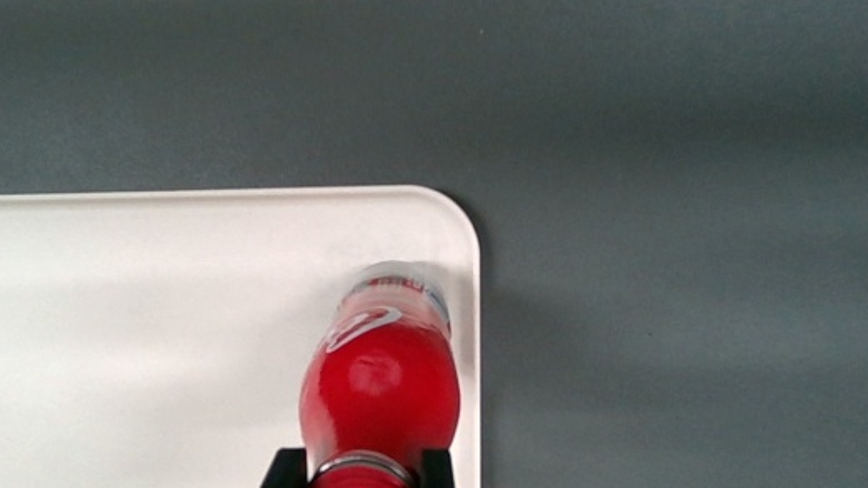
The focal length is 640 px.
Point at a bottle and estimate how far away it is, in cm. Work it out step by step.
Location: (380, 390)
Endpoints: (302, 435), (451, 440)
Size in pixels = √((451 − 302)² + (440 − 435)²) = 149 px
Actual size ≈ 4.4 cm
Distance from the camera = focal length × actual size ÷ size in pixels = 640 × 4.4 ÷ 149 = 18.9 cm
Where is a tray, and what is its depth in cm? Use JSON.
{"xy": [80, 363], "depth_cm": 34.5}
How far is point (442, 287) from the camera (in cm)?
32.1
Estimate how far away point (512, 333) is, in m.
0.324
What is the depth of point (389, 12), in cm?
31.0
